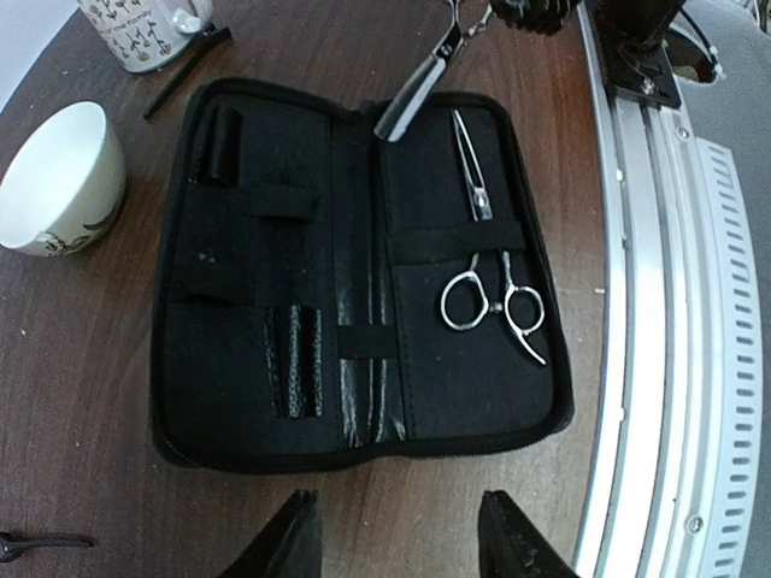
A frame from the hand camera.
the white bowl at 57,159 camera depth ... 0.228 metres
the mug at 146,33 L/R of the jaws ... left
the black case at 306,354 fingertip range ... 0.113 metres
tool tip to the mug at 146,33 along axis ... 0.263 metres
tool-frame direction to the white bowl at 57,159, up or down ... up
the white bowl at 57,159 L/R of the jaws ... left
